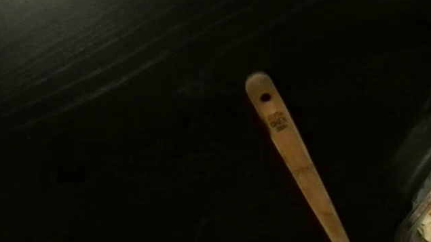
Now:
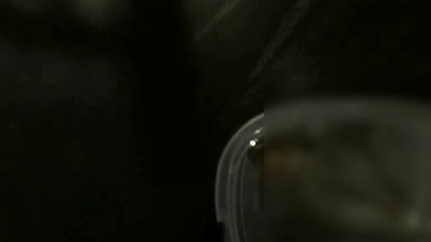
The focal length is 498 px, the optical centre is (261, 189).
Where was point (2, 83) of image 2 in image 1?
out of view
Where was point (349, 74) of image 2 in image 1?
out of view
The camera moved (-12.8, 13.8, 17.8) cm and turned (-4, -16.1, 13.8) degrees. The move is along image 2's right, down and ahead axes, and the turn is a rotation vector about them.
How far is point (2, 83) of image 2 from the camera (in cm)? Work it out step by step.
In image 1: out of view, so can't triangulate
Depth ≈ 40.6 cm
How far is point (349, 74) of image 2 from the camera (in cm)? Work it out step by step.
In image 1: out of view, so can't triangulate
Depth ≈ 34.3 cm
